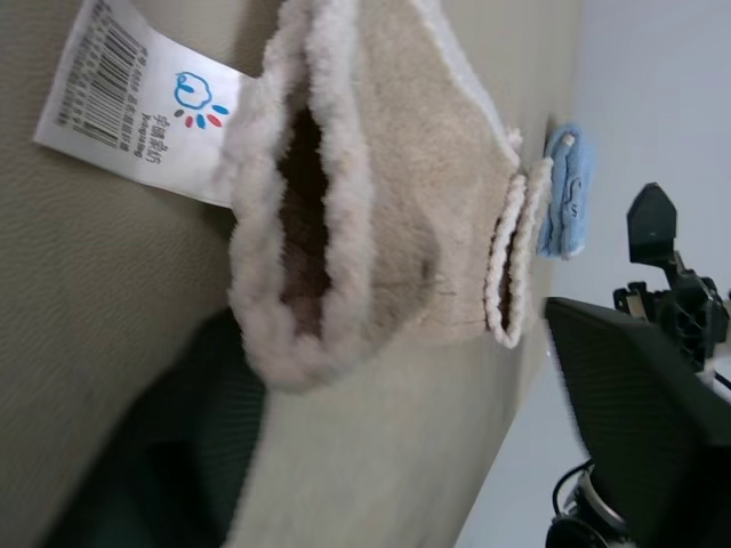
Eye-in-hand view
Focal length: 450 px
Tell me how far into the scene the point at (x=113, y=88) sits, measured from the camera. Give it in centimeters. Format: JSON
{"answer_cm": 7.0}
Please estimate how far the point at (x=346, y=247) lies from the paper tag seen at (x=138, y=103). Give it in centimeters. Format: JSON
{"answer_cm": 4.3}
Please compare the point at (x=456, y=517) and the point at (x=98, y=369) and say which is nearer to the camera. Format: JSON
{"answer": "point at (x=98, y=369)"}
What depth would a depth sensor at the camera report for the paper tag seen at (x=138, y=103) in centimeters? Format: JSON
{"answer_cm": 7.4}
distance camera the point at (x=231, y=360)
Give it in centimeters. Format: JSON
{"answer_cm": 6.9}
Depth of the point at (x=346, y=247) from the viewer in centimeters? Format: JSON
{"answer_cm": 6.7}
What's the distance between the point at (x=231, y=360) and the point at (x=113, y=88) in centimeters? Format: JSON
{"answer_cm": 4.7}
depth check: the point at (x=480, y=413) vs the point at (x=114, y=283), which is farther
Format: JSON
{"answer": "point at (x=480, y=413)"}
